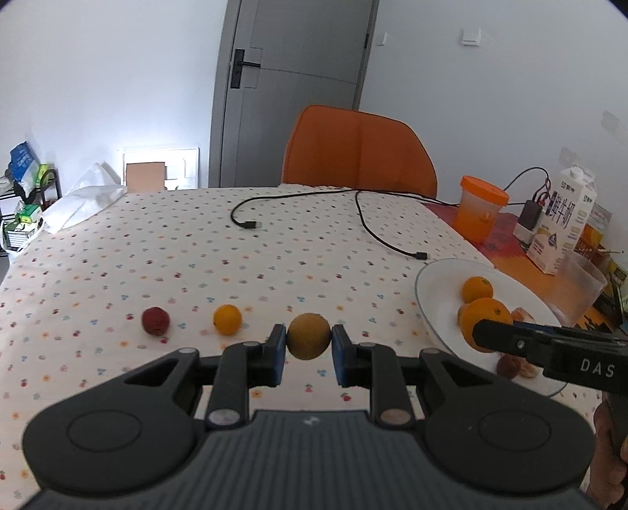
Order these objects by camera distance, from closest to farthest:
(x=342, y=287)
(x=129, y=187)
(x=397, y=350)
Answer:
(x=397, y=350)
(x=342, y=287)
(x=129, y=187)

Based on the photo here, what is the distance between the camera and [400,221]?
50.5 cm

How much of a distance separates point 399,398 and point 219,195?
47.0 centimetres

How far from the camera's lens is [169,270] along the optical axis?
28.6 centimetres

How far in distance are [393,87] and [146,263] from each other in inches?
60.09

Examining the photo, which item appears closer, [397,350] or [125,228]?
[397,350]

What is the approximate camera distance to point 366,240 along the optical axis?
413mm

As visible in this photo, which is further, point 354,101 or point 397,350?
point 354,101

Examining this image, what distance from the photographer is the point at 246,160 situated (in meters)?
1.64

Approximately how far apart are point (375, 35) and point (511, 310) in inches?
70.93

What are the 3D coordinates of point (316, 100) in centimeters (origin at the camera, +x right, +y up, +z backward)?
(1.9, 92.5, -158.2)

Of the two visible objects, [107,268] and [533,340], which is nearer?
[533,340]

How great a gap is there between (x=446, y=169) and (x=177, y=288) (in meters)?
1.15

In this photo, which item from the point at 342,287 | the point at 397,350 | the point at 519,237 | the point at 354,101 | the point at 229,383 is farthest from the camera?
the point at 354,101

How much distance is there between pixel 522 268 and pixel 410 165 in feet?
1.56

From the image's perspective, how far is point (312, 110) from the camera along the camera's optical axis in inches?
27.93

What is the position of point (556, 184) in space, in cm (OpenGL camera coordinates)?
(48.3, 14.3, -42.1)

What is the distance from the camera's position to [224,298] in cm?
26.8

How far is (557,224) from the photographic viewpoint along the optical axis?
419mm

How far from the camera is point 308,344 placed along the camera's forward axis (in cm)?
13.4

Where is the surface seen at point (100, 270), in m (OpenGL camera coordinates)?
(-0.236, -0.016, -0.261)

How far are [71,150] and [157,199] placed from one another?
1.47 metres

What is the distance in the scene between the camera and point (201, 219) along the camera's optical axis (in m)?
0.39
